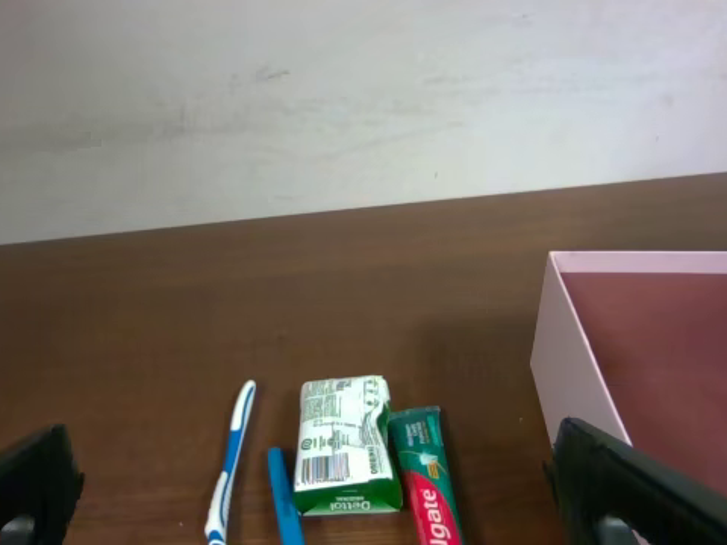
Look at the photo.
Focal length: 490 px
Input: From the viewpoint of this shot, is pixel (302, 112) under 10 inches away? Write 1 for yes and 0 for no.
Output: 0
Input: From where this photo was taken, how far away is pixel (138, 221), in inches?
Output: 23.7 inches
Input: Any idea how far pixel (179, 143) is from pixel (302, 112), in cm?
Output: 14.8 centimetres
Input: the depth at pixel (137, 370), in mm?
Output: 373 millimetres
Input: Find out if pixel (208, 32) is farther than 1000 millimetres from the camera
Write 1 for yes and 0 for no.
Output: 0
